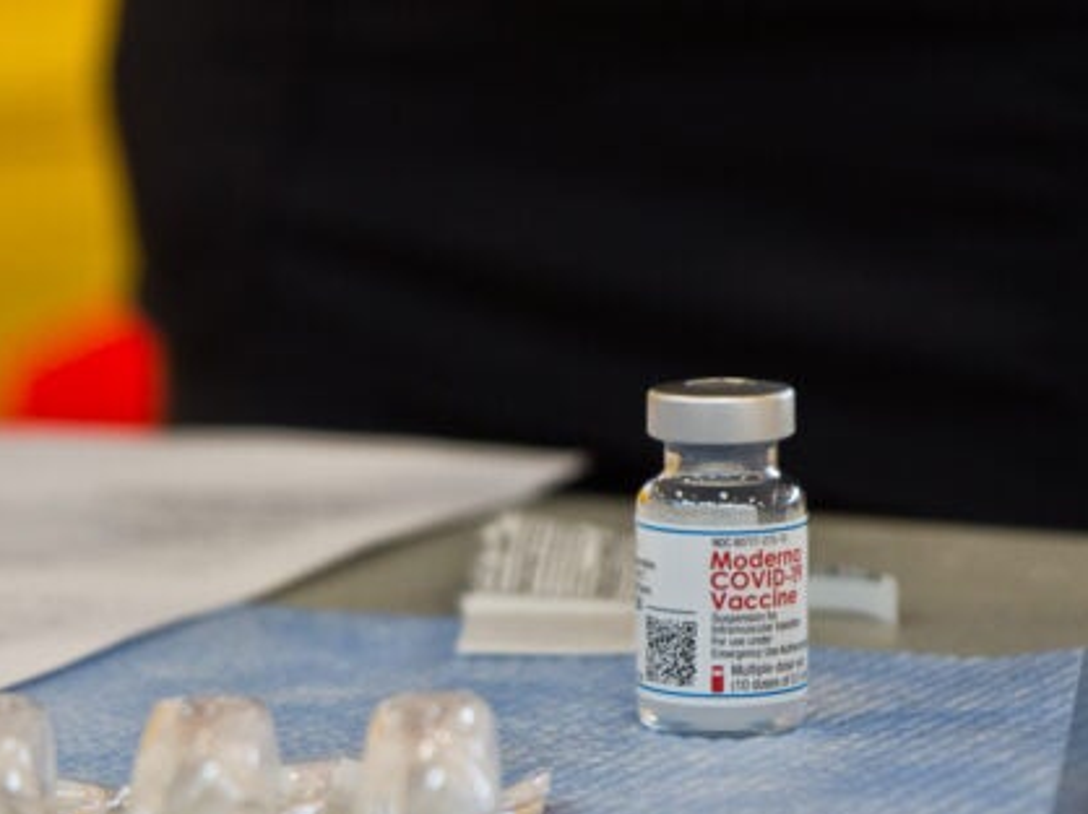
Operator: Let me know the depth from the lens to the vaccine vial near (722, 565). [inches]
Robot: ~20 inches
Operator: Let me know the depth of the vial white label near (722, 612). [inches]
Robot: ~20 inches
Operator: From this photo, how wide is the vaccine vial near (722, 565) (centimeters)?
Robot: ~2 centimeters
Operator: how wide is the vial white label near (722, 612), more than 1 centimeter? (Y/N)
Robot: Y
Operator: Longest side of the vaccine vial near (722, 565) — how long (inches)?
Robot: ~2 inches
